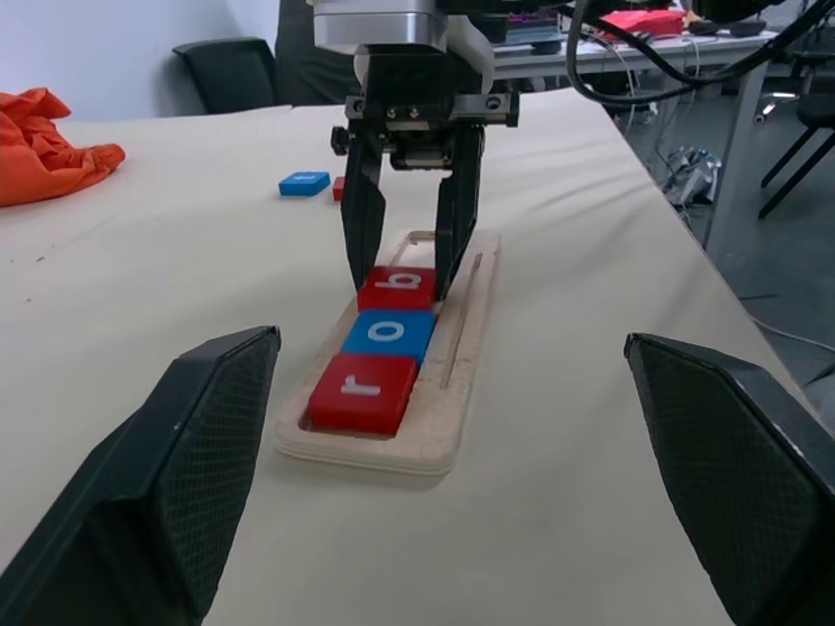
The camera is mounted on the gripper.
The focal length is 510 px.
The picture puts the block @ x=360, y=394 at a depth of 168 mm.
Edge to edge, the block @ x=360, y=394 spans 32 mm.
